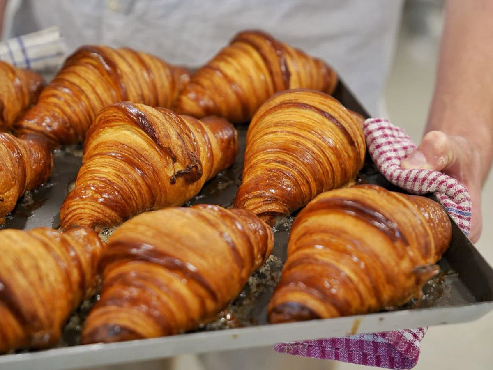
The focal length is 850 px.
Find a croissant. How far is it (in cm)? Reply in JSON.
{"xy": [174, 271], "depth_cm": 58.4}
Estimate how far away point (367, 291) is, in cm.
59.6
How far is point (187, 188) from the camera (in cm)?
71.3
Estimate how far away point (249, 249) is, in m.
0.62
